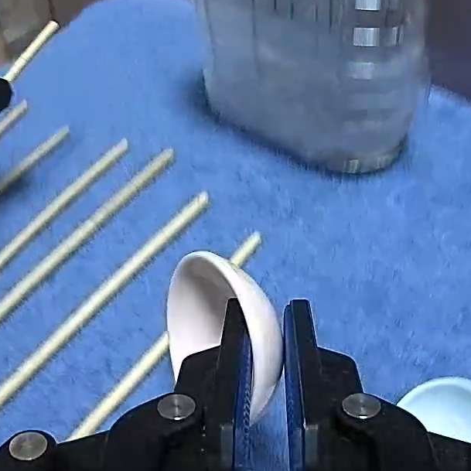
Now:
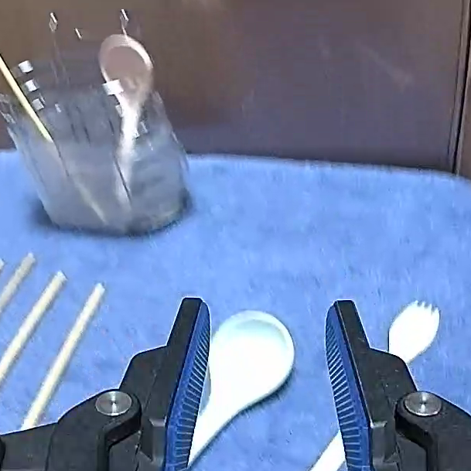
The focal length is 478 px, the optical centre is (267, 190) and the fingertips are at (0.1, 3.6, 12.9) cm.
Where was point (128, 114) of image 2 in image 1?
[364, 5]
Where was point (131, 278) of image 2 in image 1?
[302, 238]
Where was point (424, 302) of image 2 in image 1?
out of view
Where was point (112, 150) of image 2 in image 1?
[328, 47]
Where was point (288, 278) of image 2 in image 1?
out of view
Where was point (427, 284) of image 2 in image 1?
out of view
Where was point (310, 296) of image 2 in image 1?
out of view
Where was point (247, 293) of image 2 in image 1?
[455, 326]
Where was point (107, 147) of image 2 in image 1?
[322, 41]
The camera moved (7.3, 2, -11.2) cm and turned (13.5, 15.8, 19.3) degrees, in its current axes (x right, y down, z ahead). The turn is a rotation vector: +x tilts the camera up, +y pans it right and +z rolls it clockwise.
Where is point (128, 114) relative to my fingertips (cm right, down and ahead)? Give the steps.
Match in image 1: (364, 5)
Lens distortion: too large to triangulate
Estimated depth ≈ 35.1 cm
Right of the camera ≈ -10.6 cm
Down from the camera ≈ -5.8 cm
Offset = (right, down, depth) − fingertips = (-10.6, -5.8, 35.1) − (0.1, 3.6, 12.9) = (-10.7, -9.4, 22.2) cm
Is that point where the fingertips would close? no
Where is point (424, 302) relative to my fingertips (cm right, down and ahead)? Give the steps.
Match in image 1: out of view, so can't triangulate
Estimated depth ≈ 30.7 cm
Right of the camera ≈ 10.7 cm
Down from the camera ≈ 7.6 cm
Offset = (right, down, depth) − fingertips = (10.7, 7.6, 30.7) − (0.1, 3.6, 12.9) = (10.6, 4.0, 17.8) cm
Is that point where the fingertips would close? no
